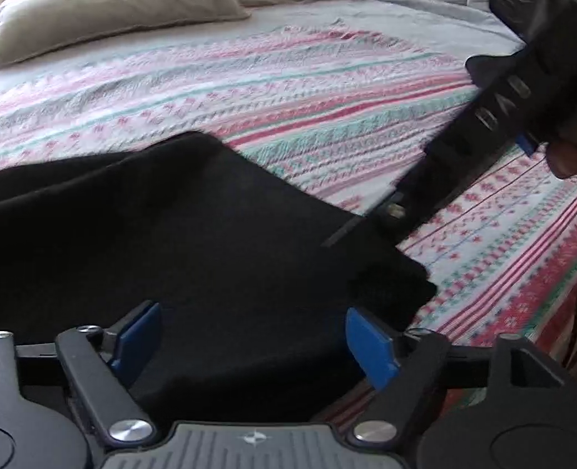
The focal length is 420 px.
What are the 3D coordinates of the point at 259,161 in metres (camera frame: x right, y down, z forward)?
(-0.024, -0.061, 0.345)

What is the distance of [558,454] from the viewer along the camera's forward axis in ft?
0.166

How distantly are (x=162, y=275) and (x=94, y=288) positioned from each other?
38 millimetres

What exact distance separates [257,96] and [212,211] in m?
0.265

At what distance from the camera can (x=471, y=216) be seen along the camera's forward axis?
0.969ft

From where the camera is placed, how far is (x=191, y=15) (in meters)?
0.886

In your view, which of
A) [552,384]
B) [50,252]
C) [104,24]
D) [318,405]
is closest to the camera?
[552,384]

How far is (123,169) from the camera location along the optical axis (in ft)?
0.849

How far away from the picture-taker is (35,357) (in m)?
0.078

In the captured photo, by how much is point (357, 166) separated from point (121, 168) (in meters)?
0.190

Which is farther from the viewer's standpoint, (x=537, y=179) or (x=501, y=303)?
(x=537, y=179)

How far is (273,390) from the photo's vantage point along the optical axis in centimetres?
15.1

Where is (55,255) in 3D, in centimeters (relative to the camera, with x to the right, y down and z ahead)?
(-13.5, 1.4, 21.6)

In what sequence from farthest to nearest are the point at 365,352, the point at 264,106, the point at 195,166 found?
the point at 264,106
the point at 195,166
the point at 365,352

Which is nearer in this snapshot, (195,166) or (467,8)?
(195,166)

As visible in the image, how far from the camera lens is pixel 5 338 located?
0.255ft

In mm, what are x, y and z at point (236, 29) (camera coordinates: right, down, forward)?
(-109, -455, 838)

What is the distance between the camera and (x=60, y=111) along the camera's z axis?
17.71 inches

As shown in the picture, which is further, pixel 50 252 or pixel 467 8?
pixel 467 8

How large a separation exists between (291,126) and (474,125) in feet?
0.983

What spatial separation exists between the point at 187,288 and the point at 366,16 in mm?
1070

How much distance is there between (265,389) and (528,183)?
1.034 feet

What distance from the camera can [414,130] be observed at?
1.354ft
